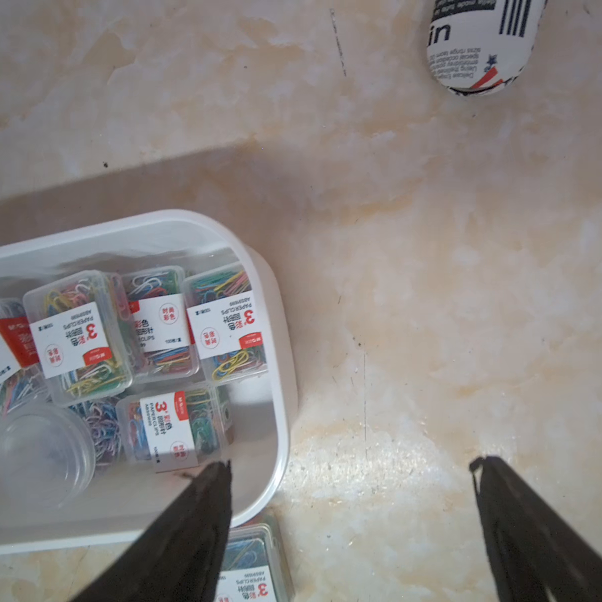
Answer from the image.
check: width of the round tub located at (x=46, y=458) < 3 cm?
no
